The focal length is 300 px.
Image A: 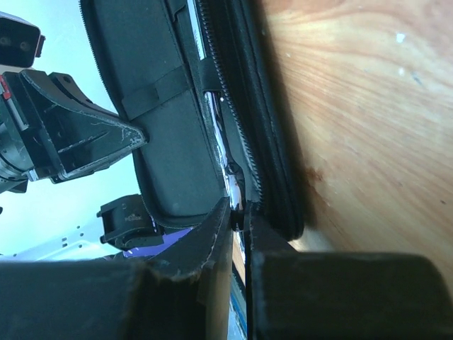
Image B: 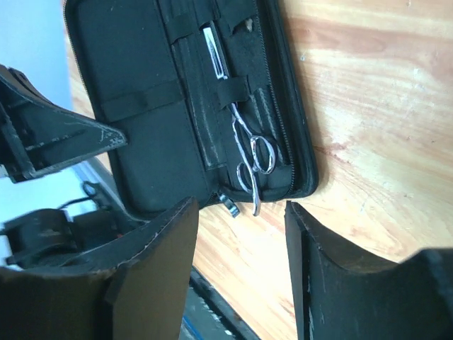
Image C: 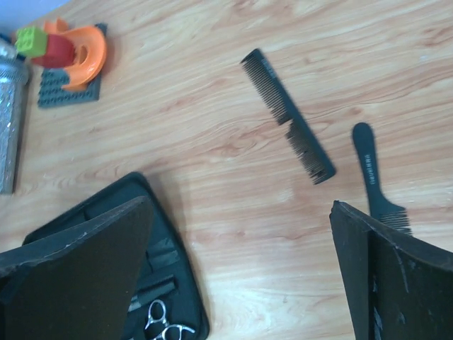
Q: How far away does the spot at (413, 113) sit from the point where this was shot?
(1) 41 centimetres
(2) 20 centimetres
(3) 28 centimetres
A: 3
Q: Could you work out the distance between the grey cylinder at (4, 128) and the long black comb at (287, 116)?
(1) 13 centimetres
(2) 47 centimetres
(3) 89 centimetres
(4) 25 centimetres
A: 2
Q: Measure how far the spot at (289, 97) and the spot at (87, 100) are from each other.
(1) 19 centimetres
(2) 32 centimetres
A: 2
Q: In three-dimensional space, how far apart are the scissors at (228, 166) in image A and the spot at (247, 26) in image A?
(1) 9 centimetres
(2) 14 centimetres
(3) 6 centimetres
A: 3
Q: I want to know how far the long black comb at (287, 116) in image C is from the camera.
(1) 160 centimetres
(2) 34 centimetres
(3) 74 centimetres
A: 2
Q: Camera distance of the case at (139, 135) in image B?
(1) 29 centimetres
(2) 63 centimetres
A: 1
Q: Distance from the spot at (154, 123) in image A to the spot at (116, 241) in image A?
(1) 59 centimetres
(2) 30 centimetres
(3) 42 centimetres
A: 2
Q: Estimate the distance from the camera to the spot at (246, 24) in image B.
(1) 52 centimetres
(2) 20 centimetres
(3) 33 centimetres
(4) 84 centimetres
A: 2
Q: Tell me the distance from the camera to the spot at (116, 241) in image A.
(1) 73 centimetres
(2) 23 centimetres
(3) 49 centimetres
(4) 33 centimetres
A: 3
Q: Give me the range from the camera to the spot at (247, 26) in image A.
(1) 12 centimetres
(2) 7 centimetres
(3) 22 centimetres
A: 1
